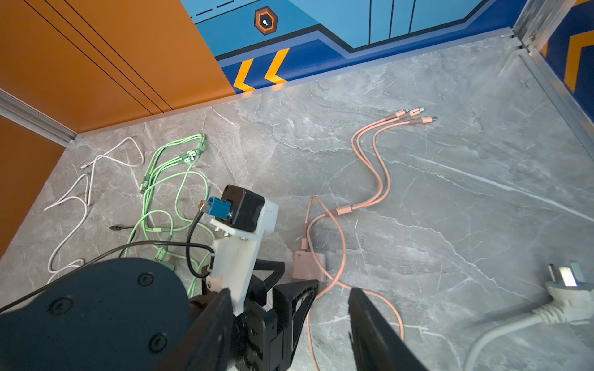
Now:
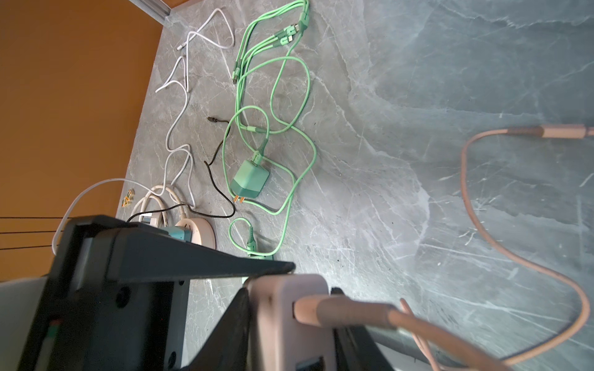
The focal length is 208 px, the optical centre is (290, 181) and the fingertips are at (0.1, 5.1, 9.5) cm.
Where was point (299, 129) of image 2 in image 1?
[201, 223]
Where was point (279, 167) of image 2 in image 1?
[184, 259]
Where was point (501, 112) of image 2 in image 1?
[316, 194]
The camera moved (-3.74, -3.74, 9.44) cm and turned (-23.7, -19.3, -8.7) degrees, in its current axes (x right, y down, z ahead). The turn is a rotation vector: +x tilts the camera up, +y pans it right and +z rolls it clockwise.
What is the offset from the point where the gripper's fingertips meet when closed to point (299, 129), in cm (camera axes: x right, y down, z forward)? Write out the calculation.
Same point in image 1: (201, 223)
Lens distortion: small
With the camera's turn undone = (201, 223) rotated by (23.7, 19.3, 8.7) degrees = (277, 127)
Shift in x = 277 - 299 = -22 px
Pixels from centre = 277 - 290 = -13 px
Depth = (focal length · move right - pixels from centre · move ahead) / shift = (208 · (-3.74) - (-13) · 9.44) / (-22) = (-777.92 - (-122.72)) / (-22) = -655.2 / (-22) = 29.8 cm
Right of the camera ≈ 1.3 cm
Down from the camera ≈ -6.9 cm
Offset = (right, down, depth) - fingertips = (1.3, -6.9, 29.8) - (0.1, 5.1, 9.5) = (1.2, -12.0, 20.3) cm
Is that point where the fingertips would close? no
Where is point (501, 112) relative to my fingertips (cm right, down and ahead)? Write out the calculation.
Same point in image 1: (316, 194)
Lens distortion: small
With the camera's turn undone = (316, 194) rotated by (23.7, 19.3, 8.7) degrees = (403, 111)
Shift in x = 403 - 501 = -98 px
Pixels from centre = 403 - 290 = 113 px
Depth = (focal length · move right - pixels from centre · move ahead) / shift = (208 · (-3.74) - 113 · 9.44) / (-98) = (-777.92 - 1066.72) / (-98) = -1844.64 / (-98) = 18.8 cm
Right of the camera ≈ 19.2 cm
Down from the camera ≈ -5.8 cm
Offset = (right, down, depth) - fingertips = (19.2, -5.8, 18.8) - (0.1, 5.1, 9.5) = (19.1, -10.9, 9.3) cm
Is that point where the fingertips would close? no
